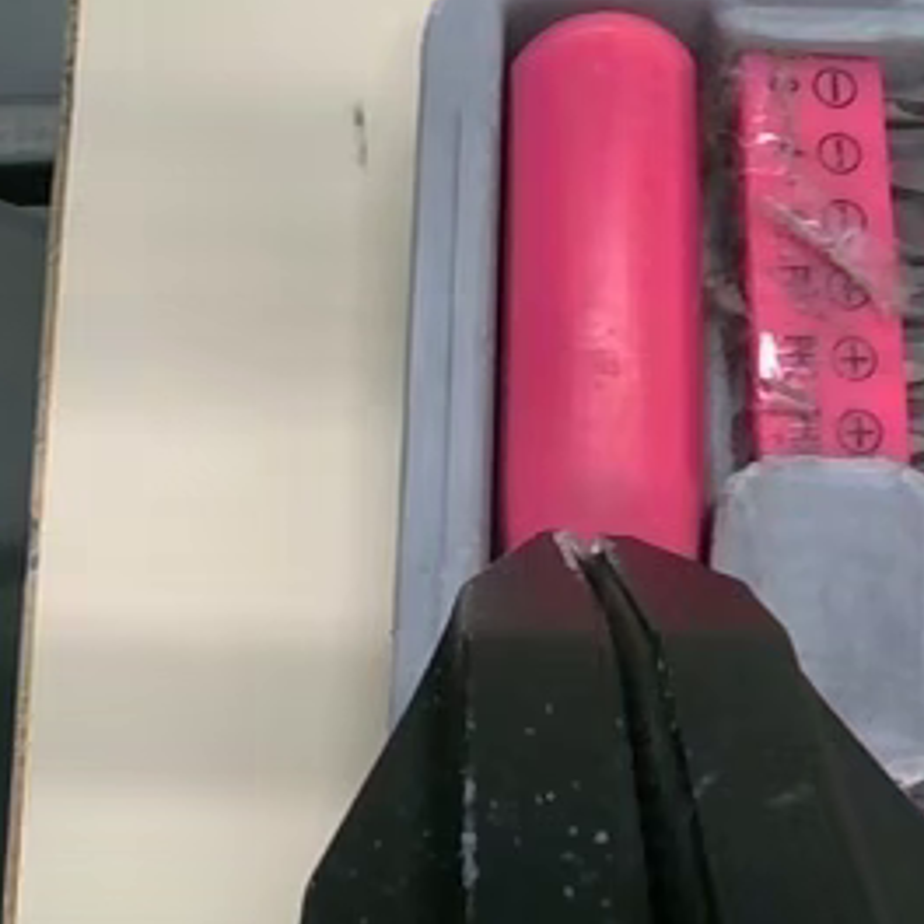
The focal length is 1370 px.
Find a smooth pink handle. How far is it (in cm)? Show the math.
Location: (603, 271)
Edge pixels: (500, 280), (703, 284)
Apparent size = sqrt((703 - 500)^2 + (284 - 280)^2) = 203 px
Physical size: about 2.1 cm
Distance from the camera = focal length * physical size / apparent size = 1370 * 2.1 / 203 = 14.2 cm
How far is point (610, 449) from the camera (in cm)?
13.2
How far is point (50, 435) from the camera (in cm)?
15.5
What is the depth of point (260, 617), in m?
0.149
